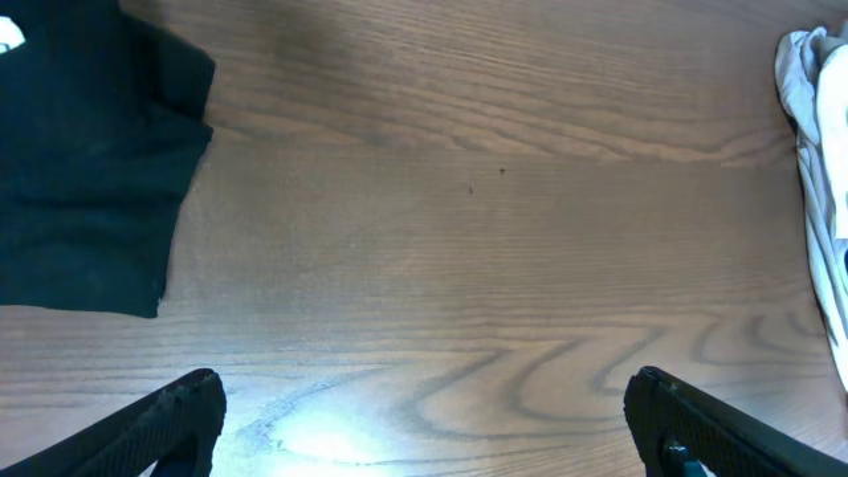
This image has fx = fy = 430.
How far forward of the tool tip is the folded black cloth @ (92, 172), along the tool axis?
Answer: 16.1 centimeters.
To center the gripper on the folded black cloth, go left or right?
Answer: Left.
